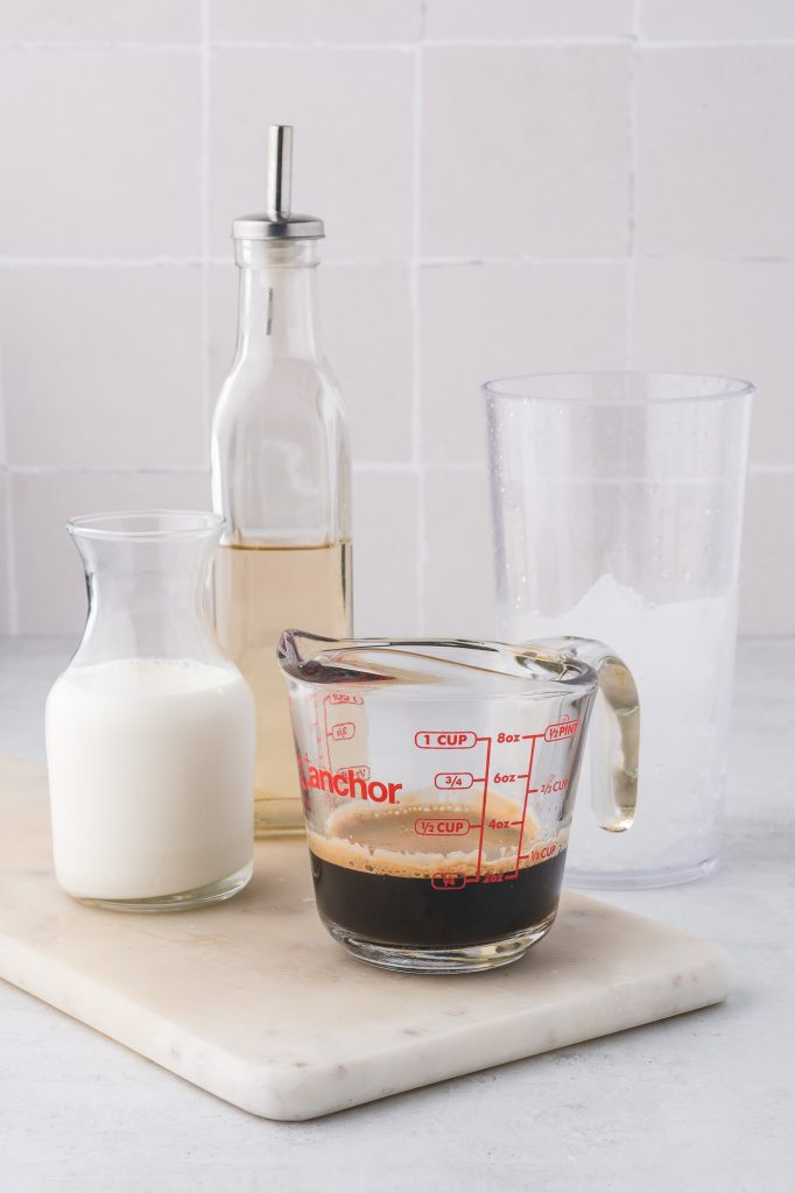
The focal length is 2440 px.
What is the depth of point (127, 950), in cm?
80.3
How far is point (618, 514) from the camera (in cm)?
86.4
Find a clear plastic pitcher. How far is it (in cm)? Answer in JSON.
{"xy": [632, 578], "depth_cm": 86.7}
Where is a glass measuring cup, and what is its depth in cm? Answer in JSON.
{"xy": [451, 788], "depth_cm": 77.6}
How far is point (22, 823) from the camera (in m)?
0.940
